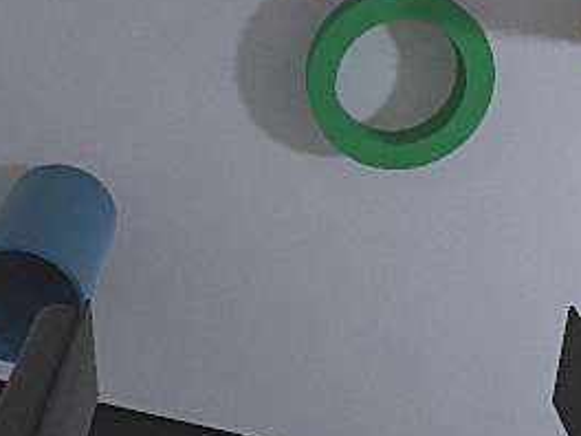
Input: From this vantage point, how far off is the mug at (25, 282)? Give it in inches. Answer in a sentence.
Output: It's about 20.0 inches away.
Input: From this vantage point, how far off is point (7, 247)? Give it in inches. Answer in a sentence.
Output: It's about 16.4 inches away.
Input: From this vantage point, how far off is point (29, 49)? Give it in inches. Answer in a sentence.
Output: It's about 18.8 inches away.
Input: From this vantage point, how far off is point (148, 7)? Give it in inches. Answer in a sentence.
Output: It's about 18.5 inches away.
